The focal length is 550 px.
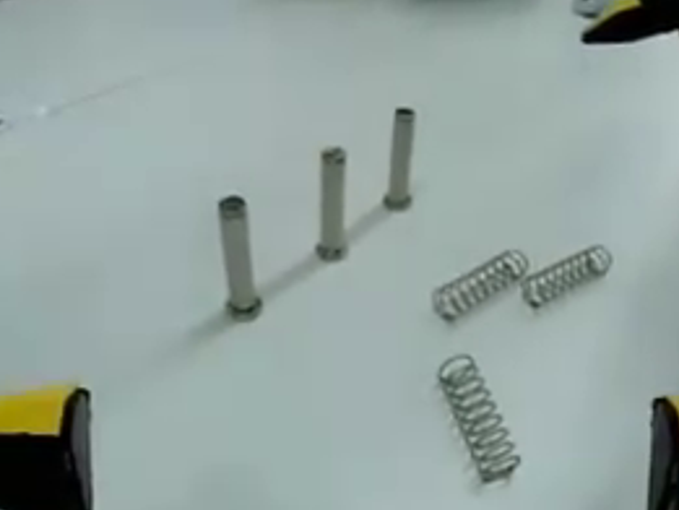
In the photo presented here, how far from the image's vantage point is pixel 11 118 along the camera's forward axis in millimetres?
403

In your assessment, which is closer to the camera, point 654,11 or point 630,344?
point 630,344

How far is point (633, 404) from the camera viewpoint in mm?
198

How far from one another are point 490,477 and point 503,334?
0.07m

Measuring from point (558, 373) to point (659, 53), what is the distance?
55.7 centimetres

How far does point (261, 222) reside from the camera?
29.9 centimetres

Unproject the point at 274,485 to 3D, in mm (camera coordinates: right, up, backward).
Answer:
(-23, -81, -180)

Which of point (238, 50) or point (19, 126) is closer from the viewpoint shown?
point (19, 126)

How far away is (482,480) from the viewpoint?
0.18 m

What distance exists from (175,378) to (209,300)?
4.8 centimetres

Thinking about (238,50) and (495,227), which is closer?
(495,227)

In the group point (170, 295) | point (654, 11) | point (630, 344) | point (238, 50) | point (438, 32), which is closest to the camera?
point (630, 344)

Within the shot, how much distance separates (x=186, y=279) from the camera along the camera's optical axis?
26.2cm

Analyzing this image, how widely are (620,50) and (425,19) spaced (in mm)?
251

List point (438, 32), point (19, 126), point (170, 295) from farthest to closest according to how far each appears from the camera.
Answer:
point (438, 32)
point (19, 126)
point (170, 295)

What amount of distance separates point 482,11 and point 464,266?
0.55 meters

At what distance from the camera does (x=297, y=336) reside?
9.27 inches

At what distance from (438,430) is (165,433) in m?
0.10

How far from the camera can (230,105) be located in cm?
42.3

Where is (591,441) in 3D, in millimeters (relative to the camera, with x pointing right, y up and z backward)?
(94, -75, -188)

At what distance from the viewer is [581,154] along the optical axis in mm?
362

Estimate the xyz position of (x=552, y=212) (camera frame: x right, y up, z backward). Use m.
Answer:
(0.125, 0.022, -0.306)

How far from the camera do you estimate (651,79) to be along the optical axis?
0.49 m
